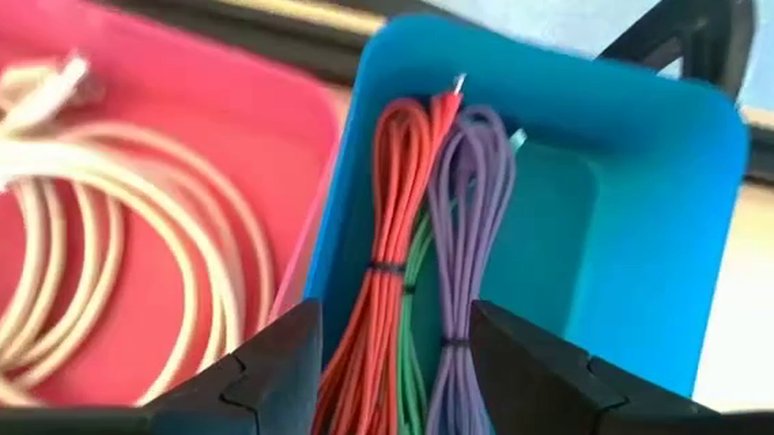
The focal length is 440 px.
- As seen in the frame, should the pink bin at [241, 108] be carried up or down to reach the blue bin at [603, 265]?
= down
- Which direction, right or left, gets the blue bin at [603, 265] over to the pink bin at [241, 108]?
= left
